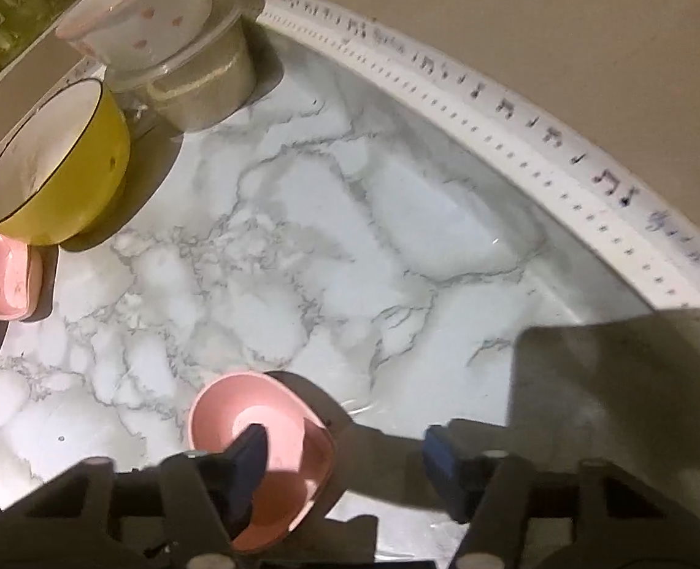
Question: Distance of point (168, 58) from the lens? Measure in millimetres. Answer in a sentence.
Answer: From the viewpoint of this photo, point (168, 58) is 253 millimetres away.

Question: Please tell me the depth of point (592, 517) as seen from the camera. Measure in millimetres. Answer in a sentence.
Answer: The estimated depth of point (592, 517) from the camera is 62 millimetres.

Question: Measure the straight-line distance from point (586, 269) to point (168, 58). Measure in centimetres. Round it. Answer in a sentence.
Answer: The actual distance between point (586, 269) and point (168, 58) is close to 27 centimetres.

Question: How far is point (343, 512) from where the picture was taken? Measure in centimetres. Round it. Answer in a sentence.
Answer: The z-distance from the camera to point (343, 512) is 17 centimetres.

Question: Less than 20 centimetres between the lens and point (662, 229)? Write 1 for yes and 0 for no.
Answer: 1

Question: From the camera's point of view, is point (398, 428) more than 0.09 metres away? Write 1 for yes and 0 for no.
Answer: 1

